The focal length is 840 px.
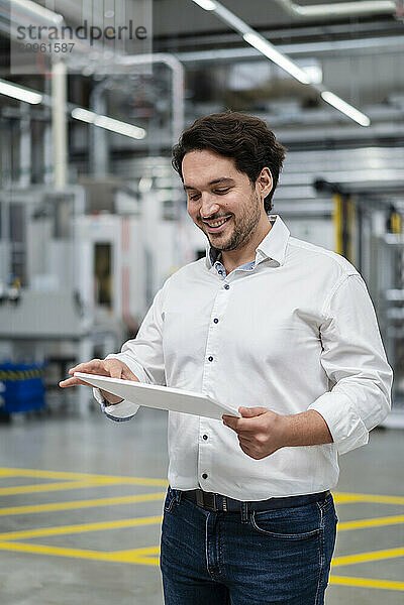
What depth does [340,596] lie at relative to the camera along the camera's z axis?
365 centimetres

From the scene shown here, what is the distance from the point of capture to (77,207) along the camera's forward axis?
9305mm

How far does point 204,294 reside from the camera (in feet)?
5.30

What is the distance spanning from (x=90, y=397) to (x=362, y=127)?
7.34 meters

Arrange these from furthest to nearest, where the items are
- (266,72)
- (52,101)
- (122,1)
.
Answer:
(266,72) → (52,101) → (122,1)

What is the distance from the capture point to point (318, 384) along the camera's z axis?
60.2 inches

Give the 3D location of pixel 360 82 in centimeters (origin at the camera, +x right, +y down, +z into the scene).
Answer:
(252, -351, 1333)

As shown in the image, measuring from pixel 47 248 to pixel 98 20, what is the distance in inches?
108

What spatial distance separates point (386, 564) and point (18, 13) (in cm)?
650

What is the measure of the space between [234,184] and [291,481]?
54 centimetres

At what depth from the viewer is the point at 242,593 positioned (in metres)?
1.54

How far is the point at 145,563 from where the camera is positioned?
408 cm

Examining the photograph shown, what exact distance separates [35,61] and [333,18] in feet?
13.6

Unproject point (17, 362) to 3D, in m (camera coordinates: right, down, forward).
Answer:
(-2.01, 0.65, 9.11)

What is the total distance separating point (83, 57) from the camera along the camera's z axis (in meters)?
10.6

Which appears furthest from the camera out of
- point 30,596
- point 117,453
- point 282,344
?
point 117,453

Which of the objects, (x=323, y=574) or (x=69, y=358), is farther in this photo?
(x=69, y=358)

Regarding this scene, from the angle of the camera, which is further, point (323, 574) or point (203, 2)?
point (203, 2)

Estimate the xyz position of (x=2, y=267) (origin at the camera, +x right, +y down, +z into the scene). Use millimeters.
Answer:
(-2277, -398, 9555)

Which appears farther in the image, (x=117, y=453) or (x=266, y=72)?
(x=266, y=72)

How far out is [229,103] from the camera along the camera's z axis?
14812 mm

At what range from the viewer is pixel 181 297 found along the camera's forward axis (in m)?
1.65

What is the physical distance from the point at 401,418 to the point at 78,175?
8877 mm
